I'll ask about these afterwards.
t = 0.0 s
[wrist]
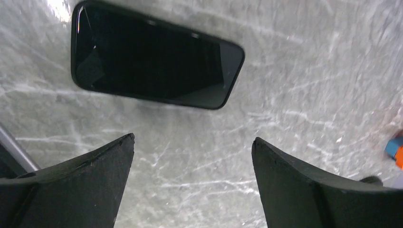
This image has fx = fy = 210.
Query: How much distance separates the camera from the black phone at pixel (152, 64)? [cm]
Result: 19.0
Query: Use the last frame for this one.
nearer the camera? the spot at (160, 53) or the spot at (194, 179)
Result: spot at (160, 53)
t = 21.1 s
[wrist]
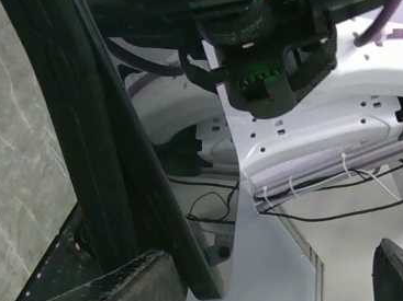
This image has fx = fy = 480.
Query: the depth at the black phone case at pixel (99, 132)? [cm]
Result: 11.3
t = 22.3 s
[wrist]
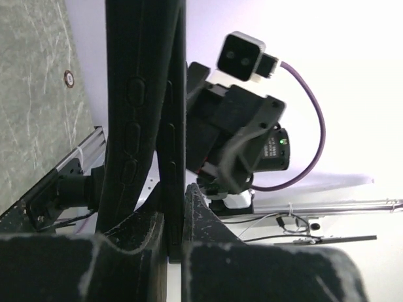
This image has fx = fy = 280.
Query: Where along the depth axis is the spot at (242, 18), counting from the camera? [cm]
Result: 69.2
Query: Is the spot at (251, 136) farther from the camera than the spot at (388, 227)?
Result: Nope.
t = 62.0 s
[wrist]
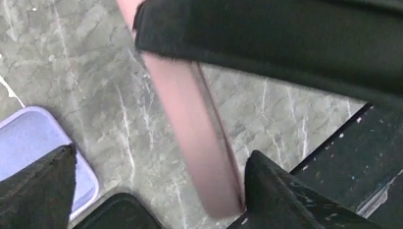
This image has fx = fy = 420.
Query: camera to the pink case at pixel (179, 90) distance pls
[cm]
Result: 11.6
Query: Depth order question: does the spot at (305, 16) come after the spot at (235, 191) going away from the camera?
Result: Nope.
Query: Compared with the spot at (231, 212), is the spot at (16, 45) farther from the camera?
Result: Yep.
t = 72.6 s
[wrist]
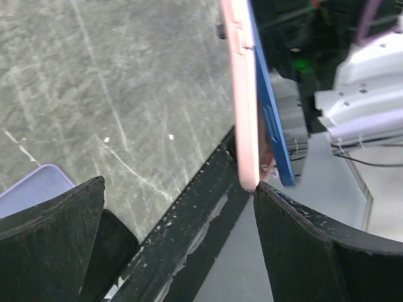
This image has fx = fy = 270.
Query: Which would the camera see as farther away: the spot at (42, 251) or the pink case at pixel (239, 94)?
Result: pink case at pixel (239, 94)
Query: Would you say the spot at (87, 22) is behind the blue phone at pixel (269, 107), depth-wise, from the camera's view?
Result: Yep.
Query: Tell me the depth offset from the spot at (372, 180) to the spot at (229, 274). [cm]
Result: -51.6
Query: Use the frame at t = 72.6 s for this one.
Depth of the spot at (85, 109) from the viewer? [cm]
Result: 34.7
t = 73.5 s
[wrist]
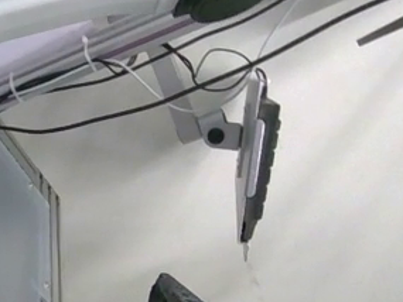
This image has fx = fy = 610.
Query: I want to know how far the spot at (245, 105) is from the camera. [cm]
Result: 81.9
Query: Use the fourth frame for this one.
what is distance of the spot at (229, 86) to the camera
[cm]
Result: 31.1
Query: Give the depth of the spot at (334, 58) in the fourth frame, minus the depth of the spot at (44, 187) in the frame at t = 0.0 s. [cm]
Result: 4.6
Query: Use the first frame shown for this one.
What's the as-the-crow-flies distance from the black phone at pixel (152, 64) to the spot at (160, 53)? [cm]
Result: 1.2
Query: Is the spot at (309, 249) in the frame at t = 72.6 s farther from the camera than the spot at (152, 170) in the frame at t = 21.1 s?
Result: Nope.
